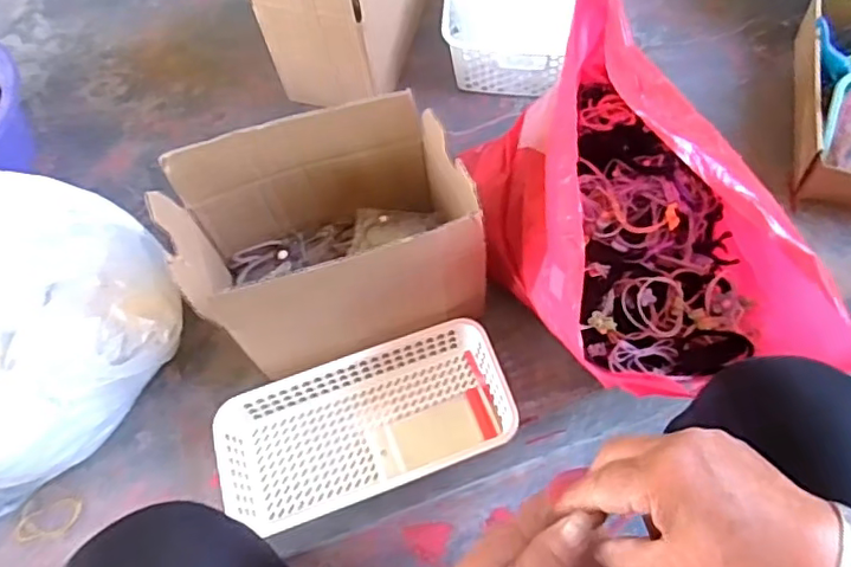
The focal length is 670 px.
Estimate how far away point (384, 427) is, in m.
0.618
